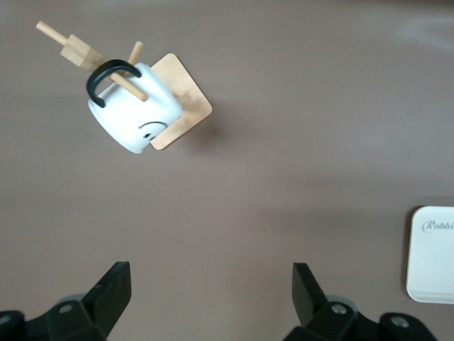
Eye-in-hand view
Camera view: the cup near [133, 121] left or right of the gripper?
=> left
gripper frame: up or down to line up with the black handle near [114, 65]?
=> up
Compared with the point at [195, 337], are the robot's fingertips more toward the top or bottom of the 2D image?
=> top
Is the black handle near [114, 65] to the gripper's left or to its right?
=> left
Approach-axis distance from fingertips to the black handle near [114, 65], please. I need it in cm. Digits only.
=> 15.5
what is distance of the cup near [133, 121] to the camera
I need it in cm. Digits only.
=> 32.9
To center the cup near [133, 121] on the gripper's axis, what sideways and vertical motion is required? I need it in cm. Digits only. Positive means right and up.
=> (-10.5, 11.0)
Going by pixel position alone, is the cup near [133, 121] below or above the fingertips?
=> above
